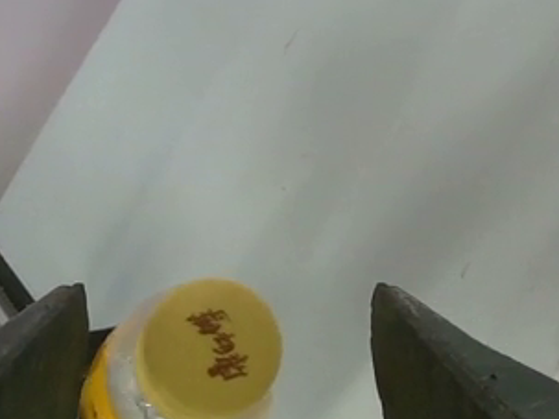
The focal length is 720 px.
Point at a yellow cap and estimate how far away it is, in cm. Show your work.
Pixel: (211, 342)
Edge pixels: (137, 353), (281, 353)
Span in the image = 281 − 137 = 144 px
Real span ≈ 3.0 cm
Distance from the camera = focal length × real span / span in the image = 720 × 3.0 / 144 = 15.0 cm
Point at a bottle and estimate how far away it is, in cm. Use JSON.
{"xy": [181, 379], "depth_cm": 14.9}
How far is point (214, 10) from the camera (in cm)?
63.4
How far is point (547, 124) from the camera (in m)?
0.416
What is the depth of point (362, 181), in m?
0.484
